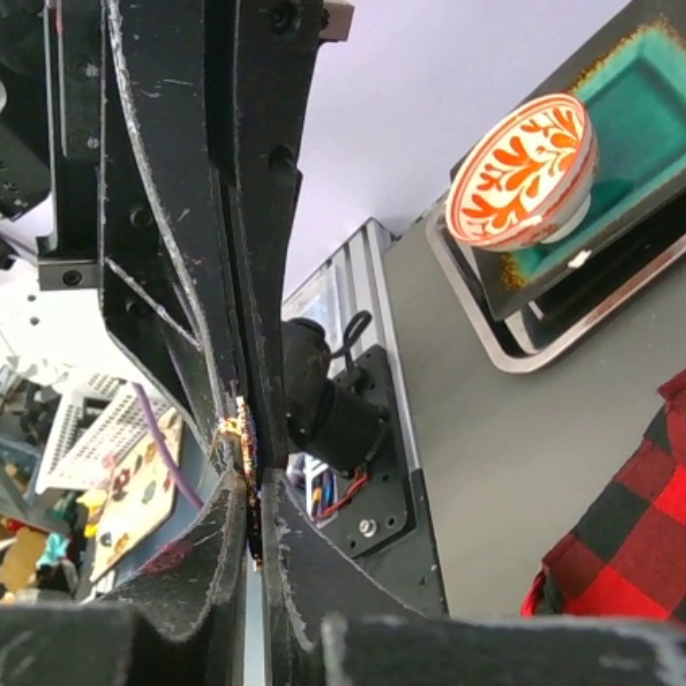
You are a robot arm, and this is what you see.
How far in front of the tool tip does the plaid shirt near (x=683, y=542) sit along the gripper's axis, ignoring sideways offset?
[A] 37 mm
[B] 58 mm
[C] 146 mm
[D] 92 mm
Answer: B
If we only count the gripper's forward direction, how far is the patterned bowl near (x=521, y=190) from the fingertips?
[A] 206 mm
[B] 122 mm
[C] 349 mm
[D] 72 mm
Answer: C
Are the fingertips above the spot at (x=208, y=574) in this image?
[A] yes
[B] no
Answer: A
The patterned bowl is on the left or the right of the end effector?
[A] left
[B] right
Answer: B
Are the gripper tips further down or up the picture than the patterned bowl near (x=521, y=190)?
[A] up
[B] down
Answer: B
